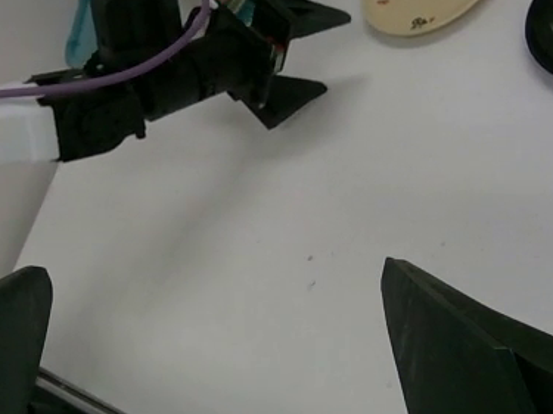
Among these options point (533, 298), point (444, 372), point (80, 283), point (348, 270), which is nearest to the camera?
point (444, 372)

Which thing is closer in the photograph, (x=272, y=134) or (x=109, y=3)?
(x=109, y=3)

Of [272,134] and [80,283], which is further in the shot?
[80,283]

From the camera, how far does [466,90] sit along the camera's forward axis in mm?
544

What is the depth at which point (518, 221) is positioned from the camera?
18.53 inches

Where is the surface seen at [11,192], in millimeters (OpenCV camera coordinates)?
(-420, -23, 892)

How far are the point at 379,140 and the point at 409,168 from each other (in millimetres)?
48

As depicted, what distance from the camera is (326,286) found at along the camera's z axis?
0.546 metres

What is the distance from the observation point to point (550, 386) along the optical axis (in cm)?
7.3

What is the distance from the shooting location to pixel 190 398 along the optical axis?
23.01 inches

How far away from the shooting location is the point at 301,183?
0.612 meters

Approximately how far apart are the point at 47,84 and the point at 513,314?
0.405 metres

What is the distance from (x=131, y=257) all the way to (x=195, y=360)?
7.25 inches

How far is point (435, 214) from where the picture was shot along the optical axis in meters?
0.513

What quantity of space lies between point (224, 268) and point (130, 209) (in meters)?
0.204

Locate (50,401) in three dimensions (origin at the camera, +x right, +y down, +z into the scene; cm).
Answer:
(-26.1, 22.5, 65.7)

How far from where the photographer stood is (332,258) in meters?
0.555

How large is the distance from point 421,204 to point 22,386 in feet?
1.441

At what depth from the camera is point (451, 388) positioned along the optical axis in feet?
0.342

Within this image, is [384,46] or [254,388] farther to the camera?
[384,46]

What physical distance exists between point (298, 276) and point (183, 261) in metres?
0.162

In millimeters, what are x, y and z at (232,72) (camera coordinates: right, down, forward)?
(-41, -124, 536)

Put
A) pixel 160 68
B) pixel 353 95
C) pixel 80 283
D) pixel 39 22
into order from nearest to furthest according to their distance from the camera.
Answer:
pixel 160 68 → pixel 353 95 → pixel 80 283 → pixel 39 22
